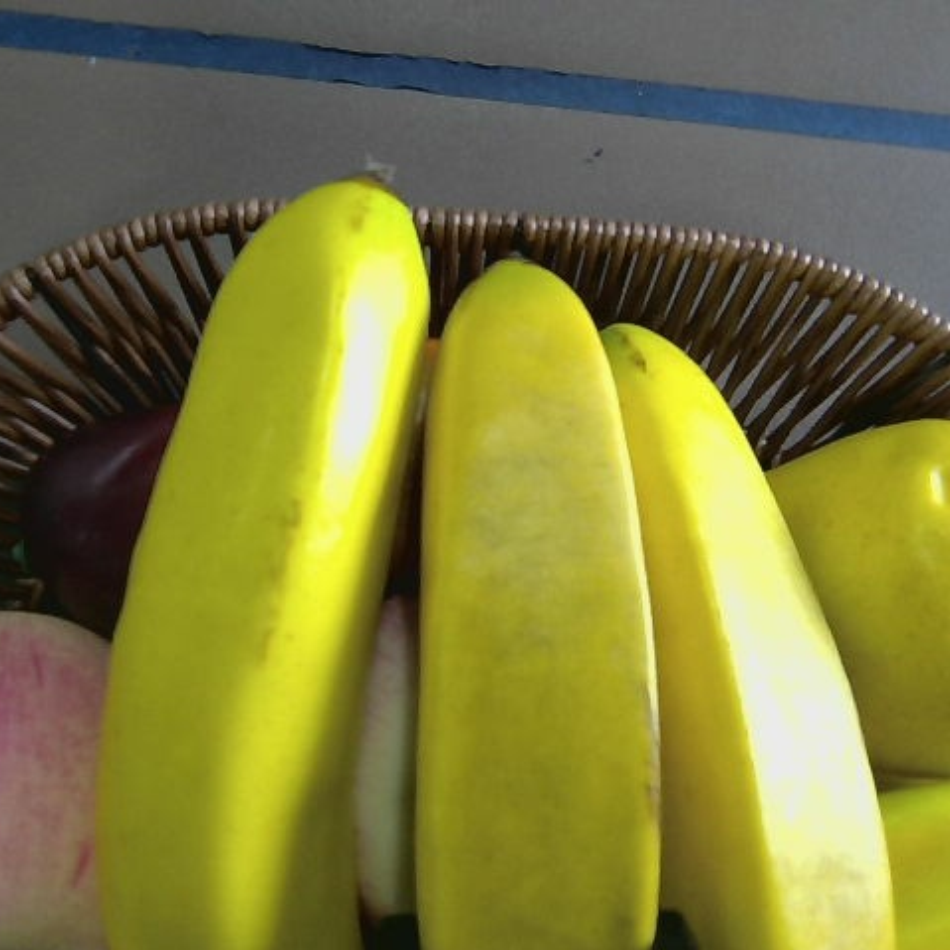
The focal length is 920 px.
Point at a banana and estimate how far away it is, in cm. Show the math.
Location: (242, 635)
Edges: (135, 553), (384, 579)
Apparent size = √((384 − 135)² + (579 − 553)²) = 250 px
True size ≈ 4.1 cm
Depth = focal length × true size ÷ apparent size = 920 × 4.1 ÷ 250 = 15.1 cm
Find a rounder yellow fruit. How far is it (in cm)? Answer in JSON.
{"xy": [935, 534], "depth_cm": 17.4}
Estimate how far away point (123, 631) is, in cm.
15.0
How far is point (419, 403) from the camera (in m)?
0.163
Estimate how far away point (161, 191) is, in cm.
24.7
